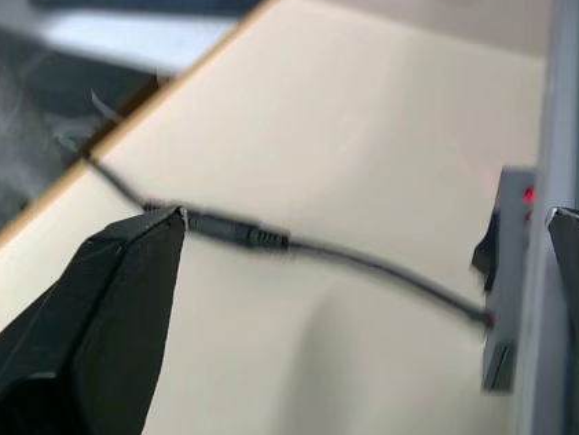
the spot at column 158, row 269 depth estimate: 90 mm
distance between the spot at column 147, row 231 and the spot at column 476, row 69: 221 mm
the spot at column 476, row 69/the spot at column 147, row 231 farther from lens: the spot at column 476, row 69
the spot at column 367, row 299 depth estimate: 192 mm
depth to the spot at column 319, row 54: 290 mm
